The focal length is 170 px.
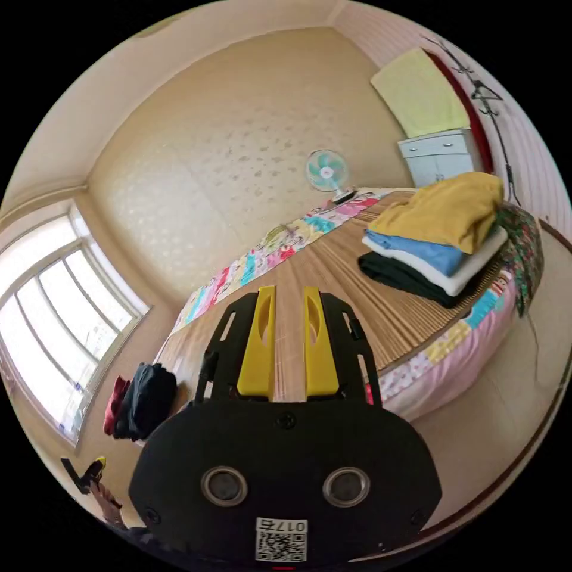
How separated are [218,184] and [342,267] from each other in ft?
5.192

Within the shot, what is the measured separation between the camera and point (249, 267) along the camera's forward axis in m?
1.410

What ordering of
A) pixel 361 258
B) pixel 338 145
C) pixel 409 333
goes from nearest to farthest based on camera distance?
pixel 409 333 → pixel 361 258 → pixel 338 145

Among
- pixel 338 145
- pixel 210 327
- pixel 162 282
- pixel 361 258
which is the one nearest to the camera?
pixel 361 258

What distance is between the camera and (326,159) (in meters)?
1.115

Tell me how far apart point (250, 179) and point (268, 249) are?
78.7 centimetres

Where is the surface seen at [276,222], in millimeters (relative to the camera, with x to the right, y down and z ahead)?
(-102, -740, 1694)

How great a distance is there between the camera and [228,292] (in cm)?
120.6

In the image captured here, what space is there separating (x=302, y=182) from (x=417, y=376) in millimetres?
1805

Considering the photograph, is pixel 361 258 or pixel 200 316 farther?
pixel 200 316

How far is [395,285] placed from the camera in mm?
396

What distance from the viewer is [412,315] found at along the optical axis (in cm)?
31.5

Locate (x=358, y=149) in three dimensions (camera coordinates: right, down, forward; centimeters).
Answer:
(79.4, -154.6, 132.3)

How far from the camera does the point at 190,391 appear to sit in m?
0.572

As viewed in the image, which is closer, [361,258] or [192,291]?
[361,258]

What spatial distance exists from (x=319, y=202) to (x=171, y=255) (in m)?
1.858

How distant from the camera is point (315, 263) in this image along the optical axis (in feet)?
2.559

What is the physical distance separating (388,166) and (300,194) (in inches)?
45.45

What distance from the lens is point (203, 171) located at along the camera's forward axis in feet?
4.382

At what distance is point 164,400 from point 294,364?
25.08 inches

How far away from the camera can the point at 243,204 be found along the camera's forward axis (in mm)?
1566

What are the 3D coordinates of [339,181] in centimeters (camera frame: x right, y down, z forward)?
(46.8, -97.3, 124.3)

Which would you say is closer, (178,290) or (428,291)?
(428,291)
